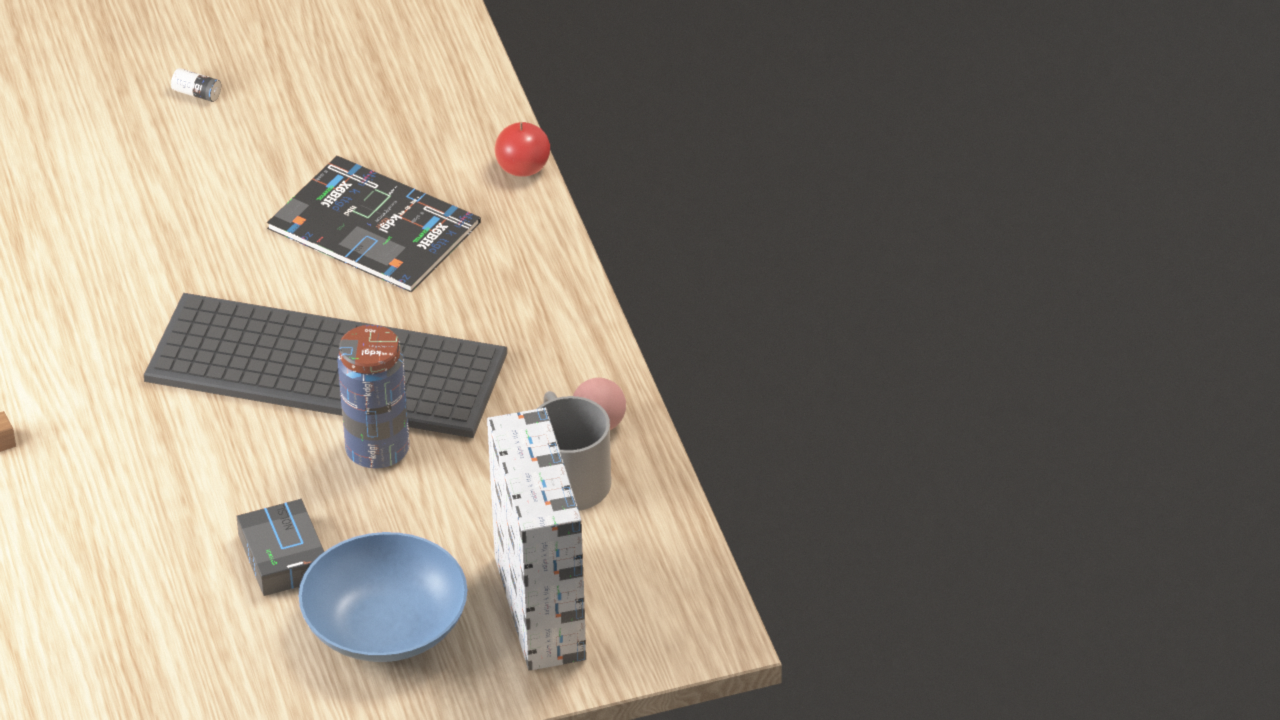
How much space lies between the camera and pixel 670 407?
5590 millimetres

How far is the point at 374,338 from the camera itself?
4506 millimetres

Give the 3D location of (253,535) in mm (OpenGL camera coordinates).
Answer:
(-387, -176, -4476)

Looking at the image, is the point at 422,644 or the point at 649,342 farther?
the point at 649,342

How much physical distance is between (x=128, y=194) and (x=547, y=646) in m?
0.847

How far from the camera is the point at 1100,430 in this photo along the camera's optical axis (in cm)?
554.9

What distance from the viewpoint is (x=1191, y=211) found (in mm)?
5839

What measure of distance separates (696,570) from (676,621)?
0.072 metres

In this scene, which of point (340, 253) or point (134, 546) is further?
point (340, 253)

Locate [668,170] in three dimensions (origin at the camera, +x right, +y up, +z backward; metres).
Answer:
(0.038, 0.250, -5.913)

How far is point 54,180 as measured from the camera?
491.3 cm

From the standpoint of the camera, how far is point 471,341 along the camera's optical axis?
4698mm

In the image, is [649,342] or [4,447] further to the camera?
[649,342]

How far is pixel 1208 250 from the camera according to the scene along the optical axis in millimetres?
5784

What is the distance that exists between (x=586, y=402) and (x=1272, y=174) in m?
1.646

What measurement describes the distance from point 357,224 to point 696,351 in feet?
3.003

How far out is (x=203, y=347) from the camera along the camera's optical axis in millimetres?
4693

